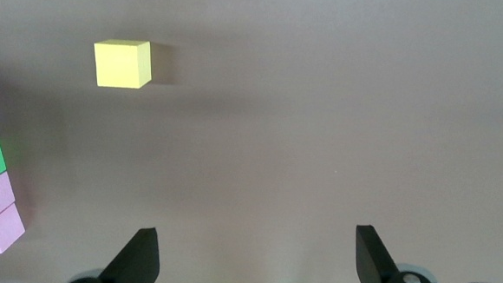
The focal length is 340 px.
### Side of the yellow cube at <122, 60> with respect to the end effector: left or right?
left

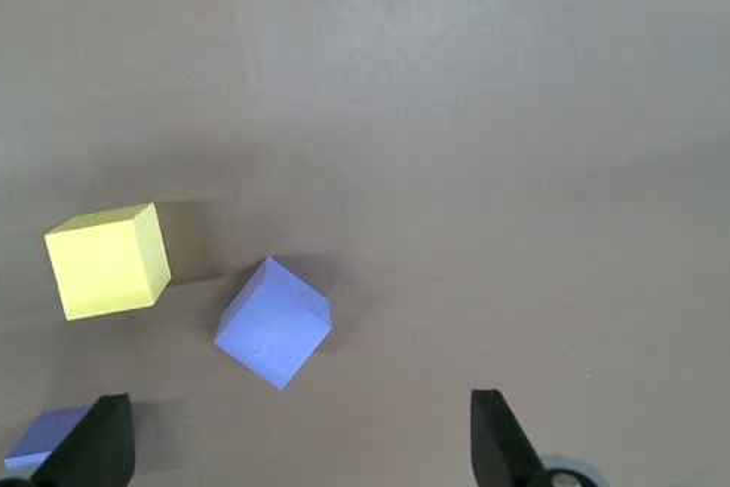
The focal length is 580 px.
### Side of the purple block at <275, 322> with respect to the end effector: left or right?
left

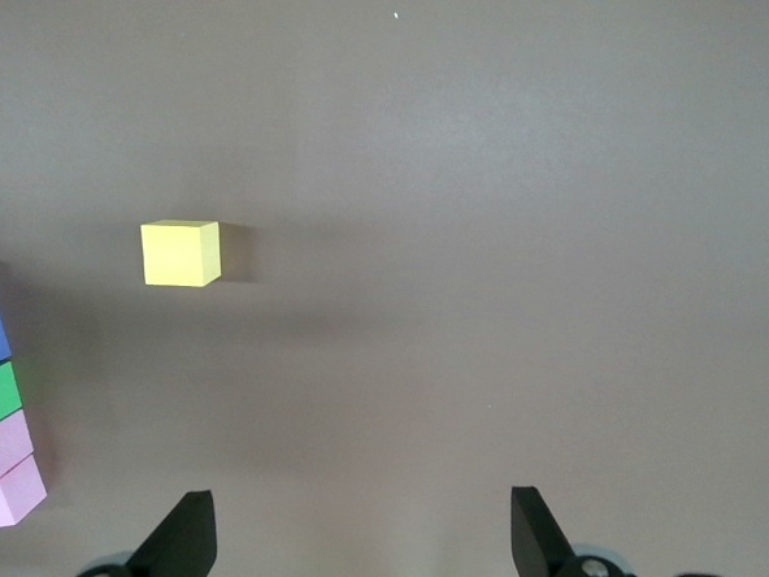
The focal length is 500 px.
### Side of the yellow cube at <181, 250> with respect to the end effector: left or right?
left

